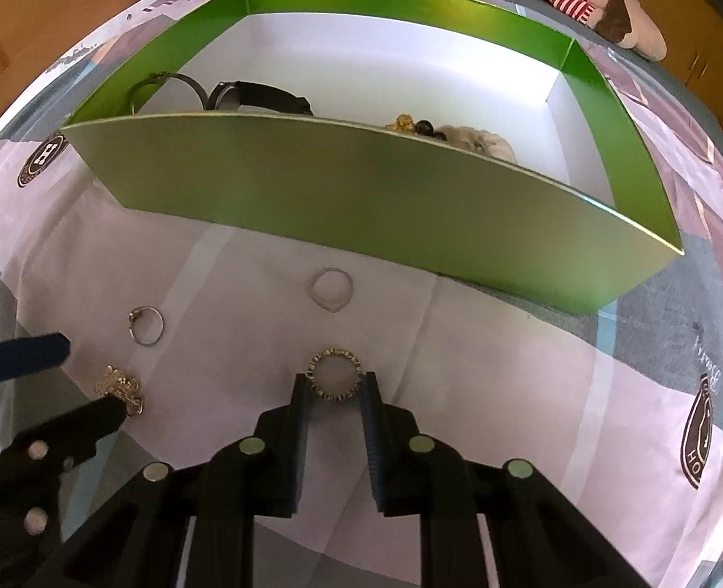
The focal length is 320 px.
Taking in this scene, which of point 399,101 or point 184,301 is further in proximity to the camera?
point 399,101

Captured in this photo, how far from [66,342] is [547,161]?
30.6 cm

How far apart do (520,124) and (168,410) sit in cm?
27.7

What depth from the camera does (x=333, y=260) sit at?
14.5 centimetres

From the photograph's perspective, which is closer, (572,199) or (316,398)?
(572,199)

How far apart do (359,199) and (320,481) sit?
10.6 cm

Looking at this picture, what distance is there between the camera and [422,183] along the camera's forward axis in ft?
0.312

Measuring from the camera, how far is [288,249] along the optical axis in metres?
0.146

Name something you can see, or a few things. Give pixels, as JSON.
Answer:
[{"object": "striped soft toy", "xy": [605, 0]}, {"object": "studded ring", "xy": [335, 380]}]

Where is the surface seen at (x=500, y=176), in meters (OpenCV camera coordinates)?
(0.040, -0.033, 0.082)

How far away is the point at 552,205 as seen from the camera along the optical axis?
0.278ft

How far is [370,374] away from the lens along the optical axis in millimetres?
117

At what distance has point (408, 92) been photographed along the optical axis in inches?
7.77

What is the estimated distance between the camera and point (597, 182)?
141 mm

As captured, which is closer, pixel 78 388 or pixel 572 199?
pixel 572 199

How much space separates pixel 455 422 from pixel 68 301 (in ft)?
0.687

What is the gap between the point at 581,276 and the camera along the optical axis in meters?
0.112

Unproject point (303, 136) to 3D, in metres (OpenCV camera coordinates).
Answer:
(-0.017, -0.047, 0.087)
